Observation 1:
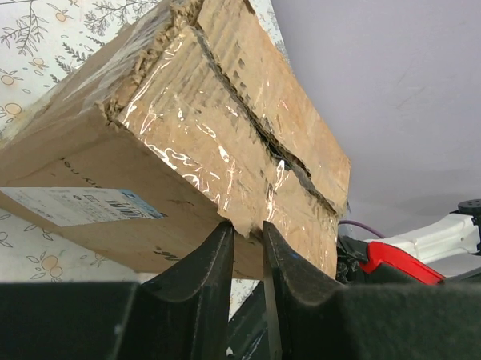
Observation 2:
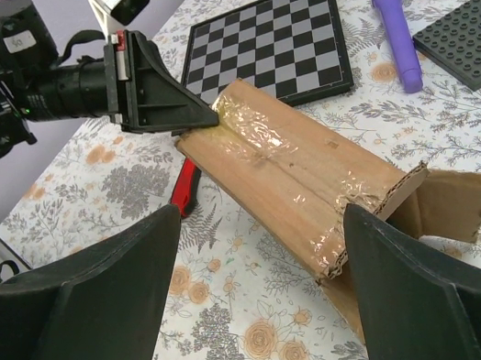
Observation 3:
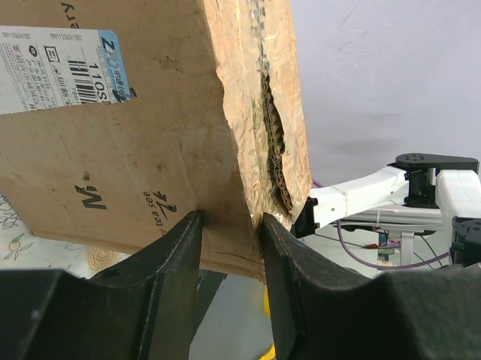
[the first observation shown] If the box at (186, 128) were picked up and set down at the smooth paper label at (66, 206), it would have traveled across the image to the left.
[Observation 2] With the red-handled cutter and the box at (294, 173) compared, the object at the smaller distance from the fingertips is the box.
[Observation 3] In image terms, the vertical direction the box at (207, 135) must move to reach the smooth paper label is up.
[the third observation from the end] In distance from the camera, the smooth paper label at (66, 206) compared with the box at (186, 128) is farther.
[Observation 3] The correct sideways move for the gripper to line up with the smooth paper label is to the left.
